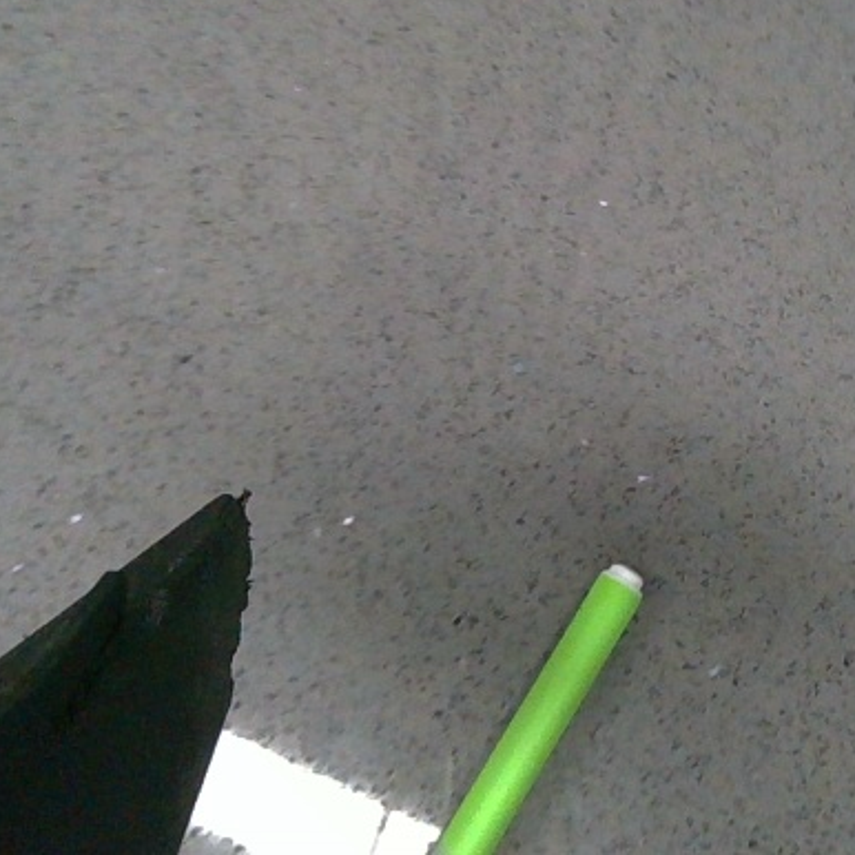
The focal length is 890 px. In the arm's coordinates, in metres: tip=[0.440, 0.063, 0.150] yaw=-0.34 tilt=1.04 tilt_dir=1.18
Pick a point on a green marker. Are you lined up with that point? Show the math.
Green marker: at (554, 698)
Spot straight below the gripper: (467, 722)
Offset right in the picture ~ 0.026 m
Offset up in the picture ~ 0.006 m
Picture right, in the arm's axes = (cos(yaw), sin(yaw)) = (cos(-0.34), sin(-0.34)) = (0.943, -0.333)
Picture up, in the arm's axes = (-sin(yaw), cos(yaw)) = (0.333, 0.943)
Move = offset right * picture right + offset up * picture up = 0.026 * (0.943, -0.333) + 0.006 * (0.333, 0.943) = (0.027, -0.003) m
Target = tip + move = (0.440, 0.063) + (0.027, -0.003) = (0.467, 0.060) m
Distance to move = sqrt(0.027**2 + (-0.003)**2) = 0.027 m
Lined up (within 0.02 m)? 0.027 >= 0.02, so no
